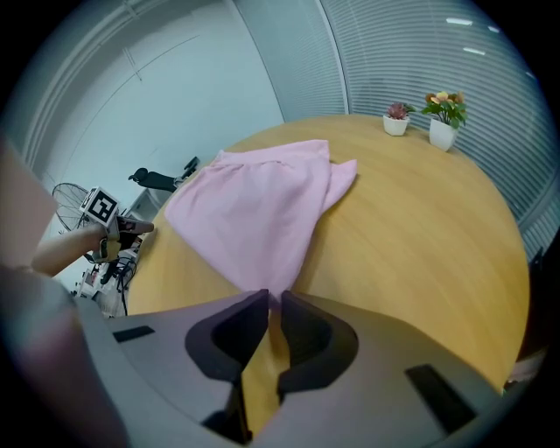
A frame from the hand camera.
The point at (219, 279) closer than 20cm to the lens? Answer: Yes
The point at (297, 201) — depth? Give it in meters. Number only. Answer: 0.157
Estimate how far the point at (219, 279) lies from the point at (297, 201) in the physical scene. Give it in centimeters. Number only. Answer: 13.2
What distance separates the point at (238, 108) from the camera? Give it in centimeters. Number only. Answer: 128.1
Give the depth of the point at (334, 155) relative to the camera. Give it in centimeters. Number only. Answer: 24.1
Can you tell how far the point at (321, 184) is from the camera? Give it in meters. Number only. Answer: 0.160
